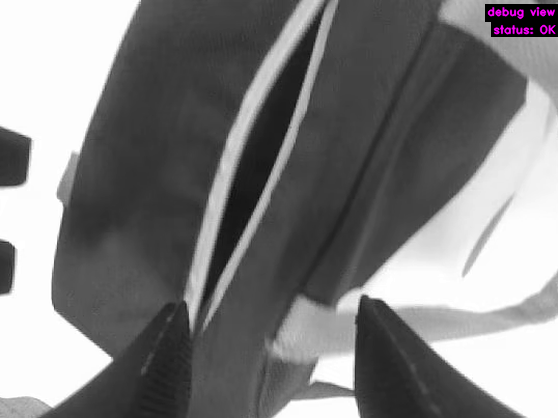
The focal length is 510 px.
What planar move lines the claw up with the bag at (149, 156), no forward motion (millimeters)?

left 39 millimetres; up 26 millimetres

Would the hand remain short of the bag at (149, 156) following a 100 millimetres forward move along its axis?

no

